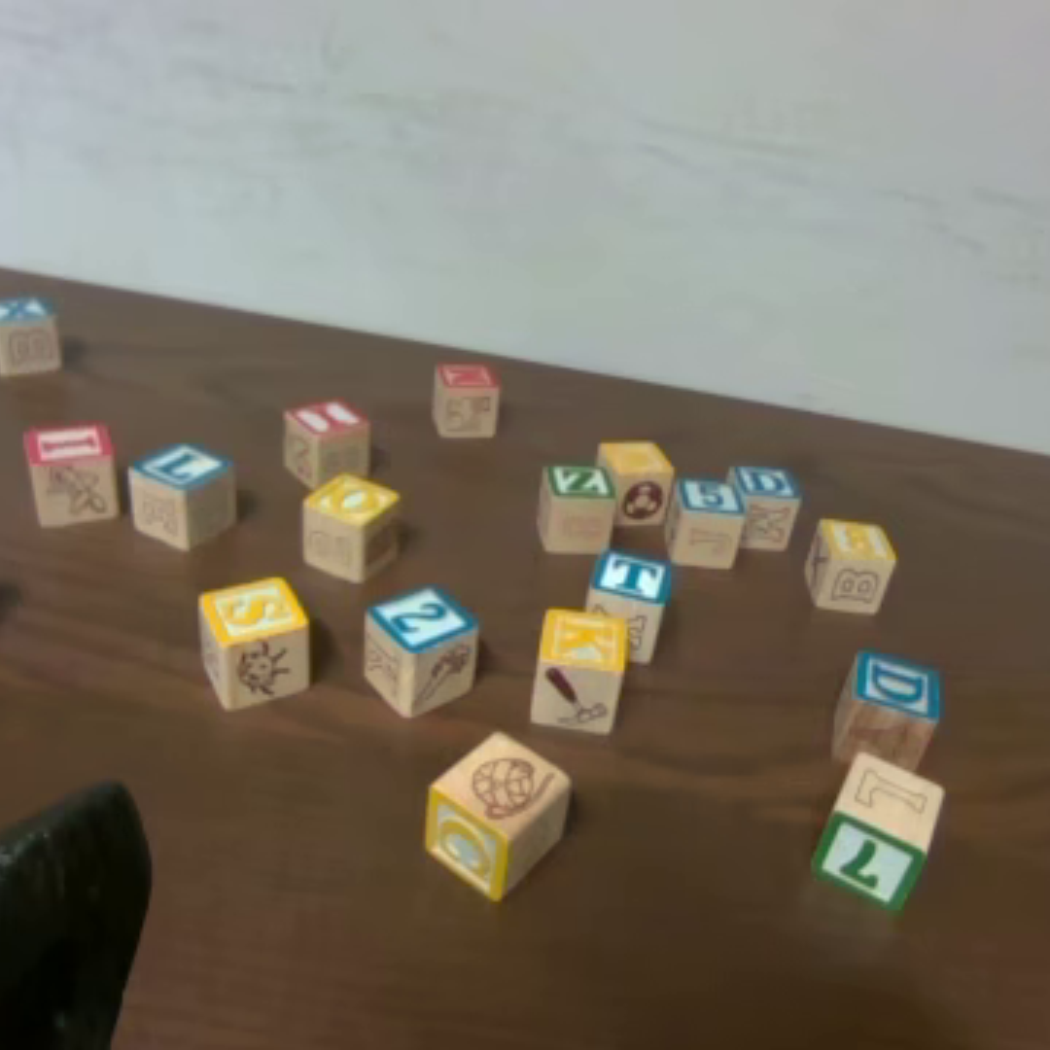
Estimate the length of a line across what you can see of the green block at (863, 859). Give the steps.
Real size ≈ 2.9 cm
Endpoints: (823, 841), (912, 883)
Size in pixels = √((912 - 823)² + (883 - 841)²) = 98 px
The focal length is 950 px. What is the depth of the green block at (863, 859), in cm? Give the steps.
Depth = focal length × real size / size in pixels = 950 × 2.9 / 98 = 28.1 cm
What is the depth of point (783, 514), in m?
0.457
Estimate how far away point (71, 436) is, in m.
0.393
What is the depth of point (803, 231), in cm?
56.8
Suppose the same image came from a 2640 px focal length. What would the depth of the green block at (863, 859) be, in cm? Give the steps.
Depth = focal length × real size / size in pixels = 2640 × 2.9 / 98 = 78.1 cm
